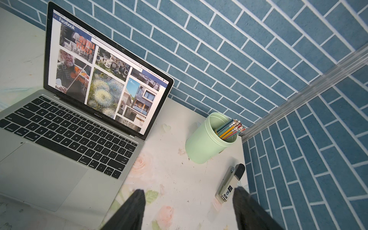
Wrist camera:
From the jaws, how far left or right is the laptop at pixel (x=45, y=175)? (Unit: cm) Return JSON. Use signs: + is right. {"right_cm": -30.0}
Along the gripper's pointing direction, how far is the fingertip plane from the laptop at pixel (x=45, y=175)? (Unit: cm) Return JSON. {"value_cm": 13.1}
